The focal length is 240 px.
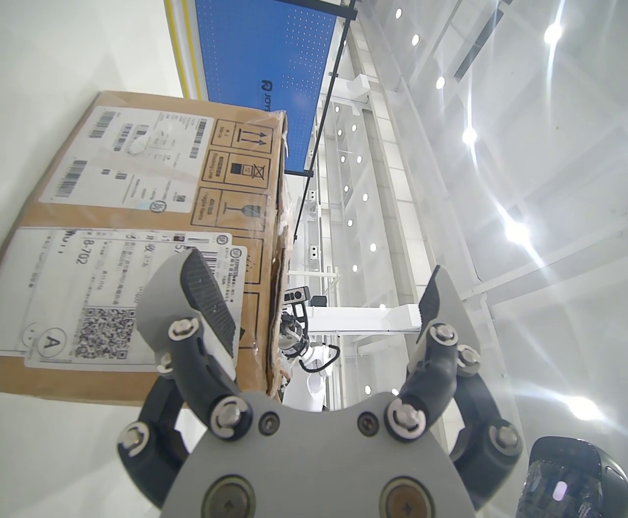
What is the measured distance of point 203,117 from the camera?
194 mm

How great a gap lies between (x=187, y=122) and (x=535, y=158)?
5.184 metres

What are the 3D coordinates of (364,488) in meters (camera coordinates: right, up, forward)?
(0.009, -0.050, 0.048)

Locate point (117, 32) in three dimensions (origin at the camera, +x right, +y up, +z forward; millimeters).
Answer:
(-197, 217, 200)

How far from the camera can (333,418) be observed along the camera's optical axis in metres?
0.061

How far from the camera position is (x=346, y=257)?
7486 millimetres

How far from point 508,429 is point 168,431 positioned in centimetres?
10.3

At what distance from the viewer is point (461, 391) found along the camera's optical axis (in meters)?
0.074

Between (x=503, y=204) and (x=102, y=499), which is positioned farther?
(x=503, y=204)

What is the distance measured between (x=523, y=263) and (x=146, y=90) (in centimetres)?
518.4

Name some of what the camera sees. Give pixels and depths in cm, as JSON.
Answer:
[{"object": "box", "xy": [123, 206], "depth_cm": 14.9}]

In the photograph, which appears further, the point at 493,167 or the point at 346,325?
the point at 346,325

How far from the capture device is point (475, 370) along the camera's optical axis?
0.075m

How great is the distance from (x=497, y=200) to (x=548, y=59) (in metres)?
2.320

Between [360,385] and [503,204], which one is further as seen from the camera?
[360,385]

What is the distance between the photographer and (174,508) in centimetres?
4.5

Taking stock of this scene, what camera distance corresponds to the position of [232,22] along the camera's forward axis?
1484 millimetres

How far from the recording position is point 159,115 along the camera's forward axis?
0.186 metres
